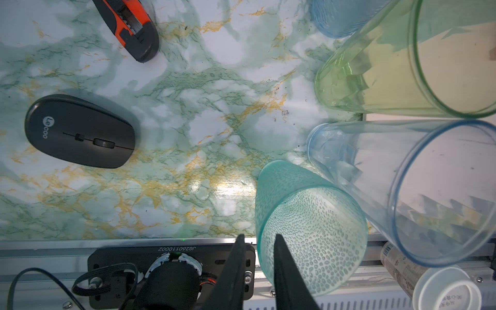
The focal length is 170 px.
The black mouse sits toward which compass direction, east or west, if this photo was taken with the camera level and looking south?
east

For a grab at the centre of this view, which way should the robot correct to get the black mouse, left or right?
left

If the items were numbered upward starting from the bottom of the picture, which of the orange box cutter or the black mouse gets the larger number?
the orange box cutter

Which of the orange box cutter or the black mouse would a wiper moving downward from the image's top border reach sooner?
the orange box cutter

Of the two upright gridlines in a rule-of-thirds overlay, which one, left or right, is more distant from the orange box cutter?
right

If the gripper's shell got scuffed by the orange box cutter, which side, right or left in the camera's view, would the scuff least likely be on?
right

